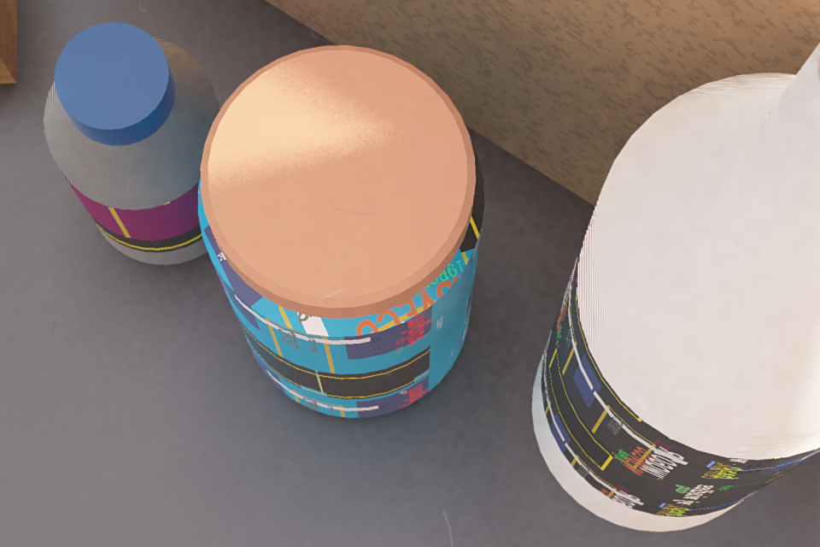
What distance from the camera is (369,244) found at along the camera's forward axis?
391mm

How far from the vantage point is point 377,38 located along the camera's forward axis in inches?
20.70

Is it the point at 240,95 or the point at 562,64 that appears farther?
the point at 562,64

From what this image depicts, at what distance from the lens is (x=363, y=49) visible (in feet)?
1.327

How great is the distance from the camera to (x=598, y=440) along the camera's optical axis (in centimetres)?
42.4

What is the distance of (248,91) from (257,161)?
1.7 centimetres

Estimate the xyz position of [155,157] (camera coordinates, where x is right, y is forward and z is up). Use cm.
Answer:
(-6.9, 45.9, 3.1)

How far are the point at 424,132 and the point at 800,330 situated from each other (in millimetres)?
121

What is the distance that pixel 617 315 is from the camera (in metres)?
0.338

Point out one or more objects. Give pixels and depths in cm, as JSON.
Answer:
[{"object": "bottle", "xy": [133, 138], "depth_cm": 44.9}]

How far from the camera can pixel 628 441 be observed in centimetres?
39.8

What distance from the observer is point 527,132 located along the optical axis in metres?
0.518

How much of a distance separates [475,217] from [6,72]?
20.2 centimetres

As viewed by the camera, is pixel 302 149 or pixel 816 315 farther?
pixel 302 149

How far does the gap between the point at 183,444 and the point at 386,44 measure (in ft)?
0.455

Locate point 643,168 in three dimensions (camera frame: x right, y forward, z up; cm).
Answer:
(4.6, 33.3, 2.1)

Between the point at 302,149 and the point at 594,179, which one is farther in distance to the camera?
the point at 594,179

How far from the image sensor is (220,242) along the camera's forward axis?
0.393 meters
